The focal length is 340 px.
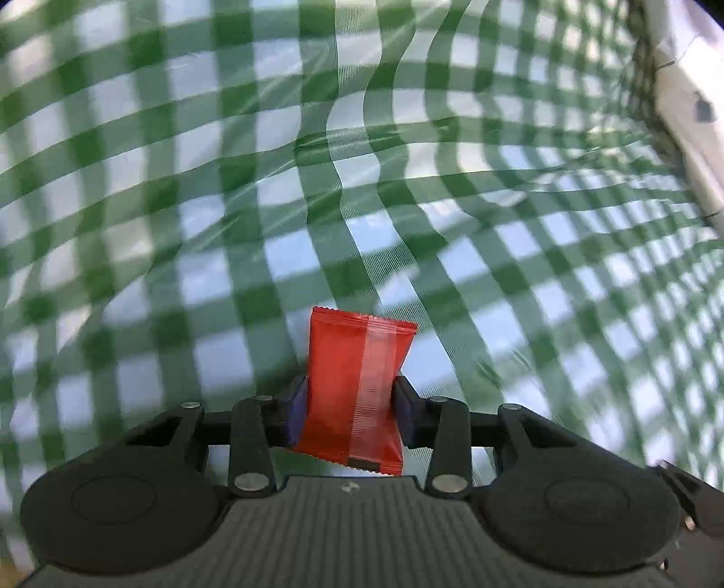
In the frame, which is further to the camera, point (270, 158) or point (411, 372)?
point (270, 158)

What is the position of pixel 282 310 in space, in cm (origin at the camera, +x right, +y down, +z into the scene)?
(-4.2, 0.5, 19.6)

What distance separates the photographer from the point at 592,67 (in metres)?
0.270

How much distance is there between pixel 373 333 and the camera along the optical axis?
147mm

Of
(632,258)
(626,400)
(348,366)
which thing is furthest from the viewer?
(632,258)

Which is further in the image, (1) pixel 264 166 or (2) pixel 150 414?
(1) pixel 264 166

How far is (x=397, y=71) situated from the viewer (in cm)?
21.4

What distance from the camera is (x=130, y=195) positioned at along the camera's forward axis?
181 millimetres

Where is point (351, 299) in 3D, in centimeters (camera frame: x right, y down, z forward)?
(0.0, -0.1, 20.2)

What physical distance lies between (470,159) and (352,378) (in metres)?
0.223

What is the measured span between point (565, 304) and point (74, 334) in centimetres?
35.3

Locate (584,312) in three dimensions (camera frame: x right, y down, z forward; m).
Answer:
(0.181, 0.008, 0.217)

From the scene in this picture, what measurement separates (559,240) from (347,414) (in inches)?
9.05

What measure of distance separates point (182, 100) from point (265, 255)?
12.4 cm

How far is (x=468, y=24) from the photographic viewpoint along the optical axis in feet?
0.661

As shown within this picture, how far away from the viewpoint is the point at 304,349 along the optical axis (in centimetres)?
18.6

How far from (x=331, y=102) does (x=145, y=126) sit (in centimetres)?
13.2

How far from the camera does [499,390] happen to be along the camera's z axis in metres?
0.188

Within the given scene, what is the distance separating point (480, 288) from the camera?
21.5 centimetres

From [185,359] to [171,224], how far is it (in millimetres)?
90

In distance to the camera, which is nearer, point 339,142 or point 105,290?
point 105,290

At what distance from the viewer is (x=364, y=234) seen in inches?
8.71

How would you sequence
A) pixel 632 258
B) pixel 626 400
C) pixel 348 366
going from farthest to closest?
pixel 632 258, pixel 626 400, pixel 348 366
